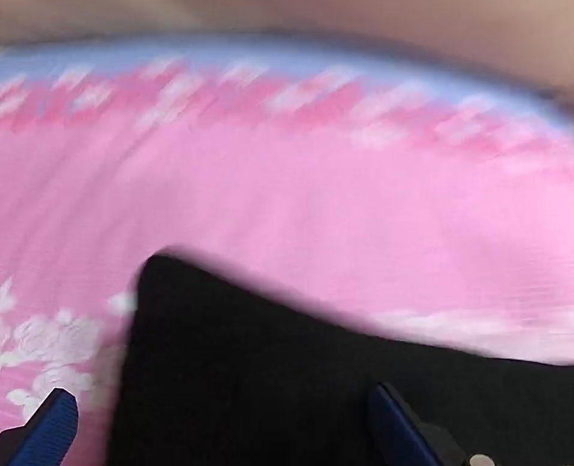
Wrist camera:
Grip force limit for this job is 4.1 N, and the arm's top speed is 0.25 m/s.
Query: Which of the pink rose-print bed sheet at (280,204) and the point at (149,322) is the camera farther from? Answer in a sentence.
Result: Depth comparison of the pink rose-print bed sheet at (280,204) and the point at (149,322): the farther is the pink rose-print bed sheet at (280,204).
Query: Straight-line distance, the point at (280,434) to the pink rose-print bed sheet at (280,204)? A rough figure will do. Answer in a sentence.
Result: A straight line from the point at (280,434) to the pink rose-print bed sheet at (280,204) would be 0.14 m long.
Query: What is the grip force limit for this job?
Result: The grip force limit is 4.1 N.
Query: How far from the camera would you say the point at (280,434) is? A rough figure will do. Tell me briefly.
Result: The depth of the point at (280,434) is 0.13 m.
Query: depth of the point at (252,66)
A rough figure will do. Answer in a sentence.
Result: The estimated depth of the point at (252,66) from the camera is 0.37 m.
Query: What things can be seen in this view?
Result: Black cloth, a floral sheet, gripper tips
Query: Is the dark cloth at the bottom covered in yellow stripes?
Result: No, it's plain black.
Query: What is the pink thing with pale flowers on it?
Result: It is a sheet of fabric with a floral print.
